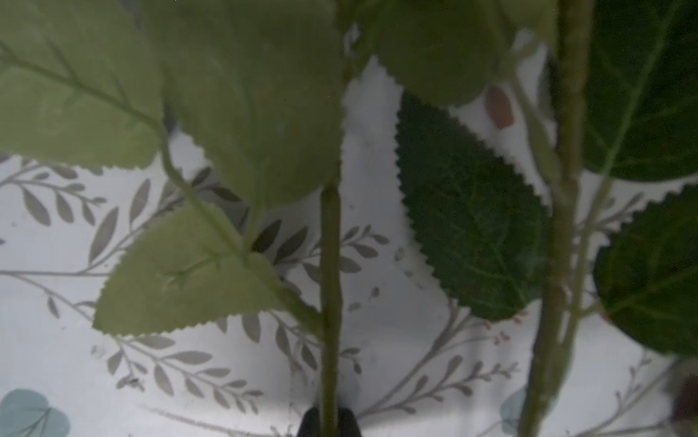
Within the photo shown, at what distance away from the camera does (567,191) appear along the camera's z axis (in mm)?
83

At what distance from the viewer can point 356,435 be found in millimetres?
79

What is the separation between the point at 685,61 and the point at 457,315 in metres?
0.066

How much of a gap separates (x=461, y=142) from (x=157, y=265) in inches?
3.02

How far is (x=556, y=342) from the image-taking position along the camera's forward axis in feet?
0.306

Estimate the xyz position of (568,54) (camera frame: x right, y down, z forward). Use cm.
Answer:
(4.5, -3.1, 7.3)

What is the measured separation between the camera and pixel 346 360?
0.089 meters

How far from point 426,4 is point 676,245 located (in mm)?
68

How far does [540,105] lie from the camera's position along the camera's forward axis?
0.269ft

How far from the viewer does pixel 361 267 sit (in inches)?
3.37

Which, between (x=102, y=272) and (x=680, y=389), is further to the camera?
(x=680, y=389)

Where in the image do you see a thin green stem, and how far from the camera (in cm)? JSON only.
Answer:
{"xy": [329, 256], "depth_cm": 8.3}

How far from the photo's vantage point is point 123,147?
6.9cm

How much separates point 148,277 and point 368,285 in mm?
54

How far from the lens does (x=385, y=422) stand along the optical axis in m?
0.093

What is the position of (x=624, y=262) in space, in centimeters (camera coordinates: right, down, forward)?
(5.8, 0.9, 7.3)

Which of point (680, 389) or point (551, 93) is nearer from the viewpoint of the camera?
point (551, 93)

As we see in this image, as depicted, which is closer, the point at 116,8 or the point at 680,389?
the point at 116,8
